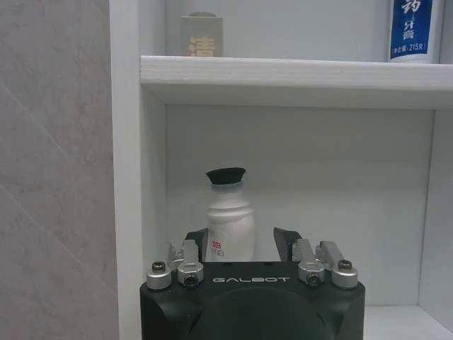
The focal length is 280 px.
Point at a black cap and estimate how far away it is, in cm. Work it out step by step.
Location: (224, 176)
Endpoints: (209, 177), (243, 174)
Span in the image = sqrt((243 - 209)^2 + (177 - 174)^2) = 34 px
Physical span ≈ 2.6 cm
Depth = focal length * physical span / span in the image = 280 * 2.6 / 34 = 21.4 cm
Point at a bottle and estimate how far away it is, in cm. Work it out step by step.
Location: (230, 212)
Endpoints: (207, 214), (253, 214)
Span in the image = 253 - 207 = 46 px
Physical span ≈ 3.6 cm
Depth = focal length * physical span / span in the image = 280 * 3.6 / 46 = 21.9 cm
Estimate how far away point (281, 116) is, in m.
0.27
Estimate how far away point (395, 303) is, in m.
0.29
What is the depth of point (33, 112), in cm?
26.3
